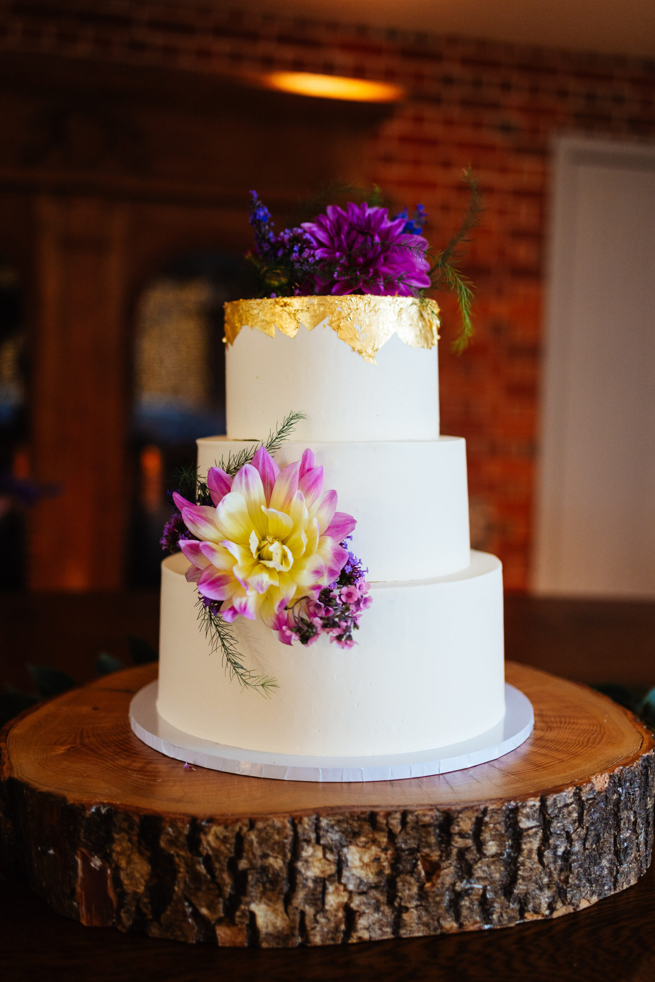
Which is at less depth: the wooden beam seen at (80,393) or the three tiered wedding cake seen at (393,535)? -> the three tiered wedding cake
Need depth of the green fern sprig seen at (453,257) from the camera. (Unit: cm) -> 102.0 centimeters
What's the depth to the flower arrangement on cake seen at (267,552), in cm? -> 90.4 centimeters
